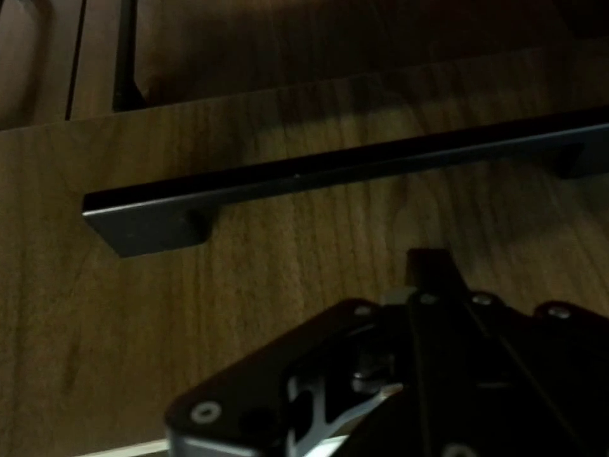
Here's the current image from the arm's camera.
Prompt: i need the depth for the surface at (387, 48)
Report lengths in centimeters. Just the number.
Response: 34.5

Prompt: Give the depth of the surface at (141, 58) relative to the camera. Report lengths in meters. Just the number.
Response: 0.372

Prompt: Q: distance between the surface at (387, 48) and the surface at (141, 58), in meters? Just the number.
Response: 0.190

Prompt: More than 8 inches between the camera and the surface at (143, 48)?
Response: Yes.

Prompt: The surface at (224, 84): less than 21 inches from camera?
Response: Yes.

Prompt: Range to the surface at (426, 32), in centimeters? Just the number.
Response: 34.8

